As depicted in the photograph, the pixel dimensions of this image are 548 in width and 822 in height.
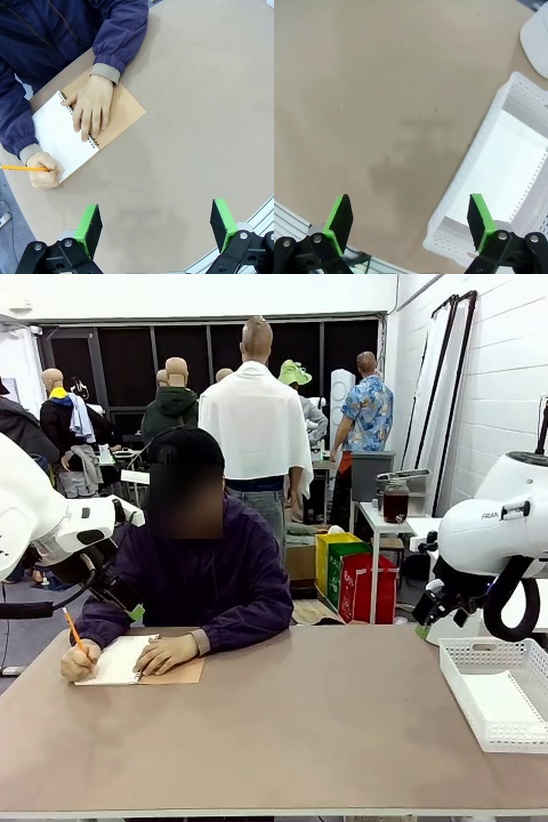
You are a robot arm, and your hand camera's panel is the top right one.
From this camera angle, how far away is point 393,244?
1.127 feet

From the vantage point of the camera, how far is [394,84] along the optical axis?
34.0cm

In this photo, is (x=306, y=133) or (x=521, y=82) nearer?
(x=521, y=82)

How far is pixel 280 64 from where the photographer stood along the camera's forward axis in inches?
13.46

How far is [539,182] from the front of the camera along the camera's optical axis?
1.107 feet

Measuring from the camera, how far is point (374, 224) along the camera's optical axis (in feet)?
1.127

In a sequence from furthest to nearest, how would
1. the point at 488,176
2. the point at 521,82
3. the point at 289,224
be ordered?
the point at 289,224 > the point at 488,176 > the point at 521,82

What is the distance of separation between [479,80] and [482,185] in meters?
0.181

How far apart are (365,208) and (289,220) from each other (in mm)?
320

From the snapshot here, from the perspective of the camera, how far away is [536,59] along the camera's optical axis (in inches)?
12.28

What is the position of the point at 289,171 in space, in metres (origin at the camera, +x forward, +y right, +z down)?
(0.344, -0.230, 0.064)

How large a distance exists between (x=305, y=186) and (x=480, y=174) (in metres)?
0.316

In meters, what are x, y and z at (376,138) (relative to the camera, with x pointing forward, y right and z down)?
(0.341, -0.056, 0.002)

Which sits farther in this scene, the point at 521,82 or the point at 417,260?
the point at 417,260

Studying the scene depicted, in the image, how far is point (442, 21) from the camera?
0.337 metres

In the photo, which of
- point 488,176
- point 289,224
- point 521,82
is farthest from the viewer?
point 289,224

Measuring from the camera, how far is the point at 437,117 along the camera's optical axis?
0.339 metres

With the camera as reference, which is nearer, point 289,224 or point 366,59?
point 366,59

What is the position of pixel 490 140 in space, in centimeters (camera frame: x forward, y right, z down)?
(33.6, 13.5, 0.6)

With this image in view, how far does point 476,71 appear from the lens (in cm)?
33.8

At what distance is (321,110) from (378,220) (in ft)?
0.712

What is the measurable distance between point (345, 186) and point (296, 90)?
19.9 cm

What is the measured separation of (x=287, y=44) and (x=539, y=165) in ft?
1.796
